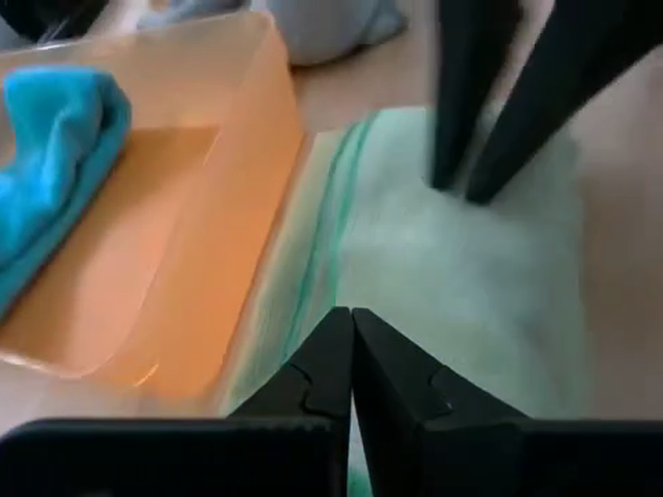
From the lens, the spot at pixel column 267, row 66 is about 8.5 inches away.
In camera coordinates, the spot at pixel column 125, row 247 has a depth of 10.2 inches.
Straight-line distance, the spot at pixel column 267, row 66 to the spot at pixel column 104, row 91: 5.1 inches.
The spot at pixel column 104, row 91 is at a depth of 11.0 inches.
